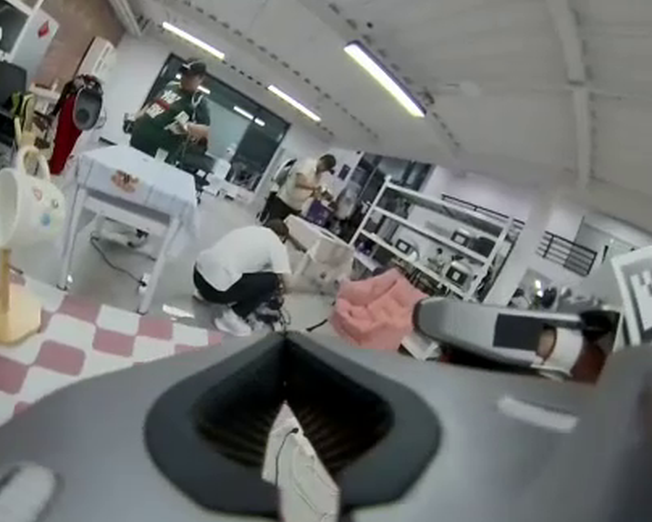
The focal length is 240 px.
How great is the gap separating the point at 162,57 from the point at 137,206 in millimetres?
4932

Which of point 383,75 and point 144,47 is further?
point 144,47

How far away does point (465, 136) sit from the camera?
3.05 m

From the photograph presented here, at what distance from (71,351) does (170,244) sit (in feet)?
3.00

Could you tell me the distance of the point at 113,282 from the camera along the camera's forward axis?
1.21 metres

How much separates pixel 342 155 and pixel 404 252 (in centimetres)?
305.5

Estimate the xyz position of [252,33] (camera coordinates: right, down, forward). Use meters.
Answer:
(-0.966, -3.389, 2.538)

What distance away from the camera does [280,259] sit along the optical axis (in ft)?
5.23

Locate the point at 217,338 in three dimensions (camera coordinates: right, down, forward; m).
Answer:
(-0.273, 0.209, 0.585)

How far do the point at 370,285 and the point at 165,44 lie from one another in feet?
19.21

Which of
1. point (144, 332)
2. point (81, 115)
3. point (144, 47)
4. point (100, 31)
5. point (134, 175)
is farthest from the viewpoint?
point (144, 47)

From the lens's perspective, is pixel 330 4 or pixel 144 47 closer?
pixel 330 4

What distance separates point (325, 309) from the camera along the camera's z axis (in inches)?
118.41

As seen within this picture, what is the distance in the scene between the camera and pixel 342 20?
1.75 m

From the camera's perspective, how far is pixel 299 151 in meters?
4.96

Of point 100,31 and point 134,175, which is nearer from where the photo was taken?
point 134,175

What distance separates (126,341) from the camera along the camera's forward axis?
395 millimetres

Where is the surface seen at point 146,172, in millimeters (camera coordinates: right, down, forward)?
(-932, -443, 985)

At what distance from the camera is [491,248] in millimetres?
2652

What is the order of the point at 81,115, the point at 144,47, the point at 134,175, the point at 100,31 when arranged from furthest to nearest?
the point at 144,47
the point at 100,31
the point at 81,115
the point at 134,175

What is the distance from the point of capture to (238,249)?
1456 millimetres

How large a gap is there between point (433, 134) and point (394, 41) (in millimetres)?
1856

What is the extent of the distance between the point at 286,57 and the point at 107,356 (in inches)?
170.66
